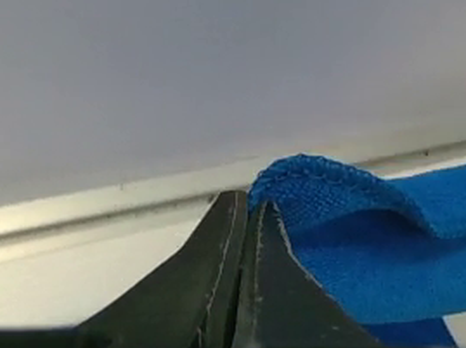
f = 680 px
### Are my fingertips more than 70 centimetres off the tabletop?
no

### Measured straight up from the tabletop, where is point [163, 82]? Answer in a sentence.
It's 10.9 centimetres up.

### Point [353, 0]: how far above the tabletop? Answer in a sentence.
Its height is 16.9 centimetres.

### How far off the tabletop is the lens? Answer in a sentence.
It's 42.0 centimetres up.

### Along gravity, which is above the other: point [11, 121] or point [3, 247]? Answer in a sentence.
Point [11, 121] is higher.

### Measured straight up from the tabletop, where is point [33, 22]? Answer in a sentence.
Its height is 17.3 centimetres.

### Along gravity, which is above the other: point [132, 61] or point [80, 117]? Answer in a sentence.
Point [132, 61] is higher.

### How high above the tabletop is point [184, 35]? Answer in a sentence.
Its height is 15.2 centimetres.

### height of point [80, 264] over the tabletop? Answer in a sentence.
Its height is 0.0 centimetres.

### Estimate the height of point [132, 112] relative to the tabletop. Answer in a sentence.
Its height is 8.2 centimetres.

